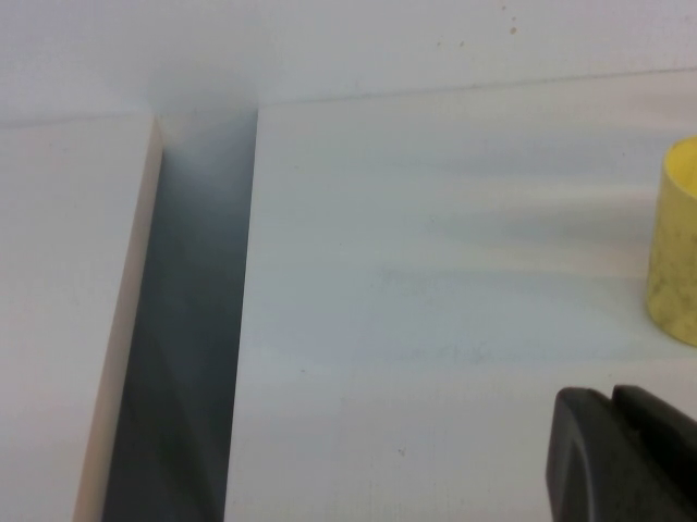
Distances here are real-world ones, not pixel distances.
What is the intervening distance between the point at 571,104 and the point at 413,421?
33.1 centimetres

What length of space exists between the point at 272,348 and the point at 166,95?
0.991 feet

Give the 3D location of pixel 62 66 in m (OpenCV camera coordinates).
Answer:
(-0.225, -0.163, 0.529)

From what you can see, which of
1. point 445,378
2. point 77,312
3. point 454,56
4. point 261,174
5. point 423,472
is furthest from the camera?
point 454,56

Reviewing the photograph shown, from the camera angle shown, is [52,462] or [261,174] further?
[261,174]

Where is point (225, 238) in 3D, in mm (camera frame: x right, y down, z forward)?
(-111, -29, 616)

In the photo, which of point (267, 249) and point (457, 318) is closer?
point (457, 318)

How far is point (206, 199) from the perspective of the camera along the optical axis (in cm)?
59.2

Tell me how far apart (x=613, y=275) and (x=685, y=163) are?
7.3 cm

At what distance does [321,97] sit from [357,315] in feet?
0.871

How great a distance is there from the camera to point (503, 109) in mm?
518

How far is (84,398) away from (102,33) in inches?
12.49

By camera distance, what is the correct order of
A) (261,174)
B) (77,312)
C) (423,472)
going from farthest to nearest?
(261,174), (77,312), (423,472)

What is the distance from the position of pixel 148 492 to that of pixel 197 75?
537 millimetres

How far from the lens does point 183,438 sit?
0.781m

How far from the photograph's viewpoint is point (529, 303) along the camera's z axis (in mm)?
346

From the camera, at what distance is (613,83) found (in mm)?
543

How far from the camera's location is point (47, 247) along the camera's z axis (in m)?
0.427

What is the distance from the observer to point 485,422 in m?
0.291

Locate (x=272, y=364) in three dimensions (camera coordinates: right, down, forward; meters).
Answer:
(-0.035, 0.047, 0.324)

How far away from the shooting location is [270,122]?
0.527 metres

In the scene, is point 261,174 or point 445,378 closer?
point 445,378

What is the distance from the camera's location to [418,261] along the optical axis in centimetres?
37.8
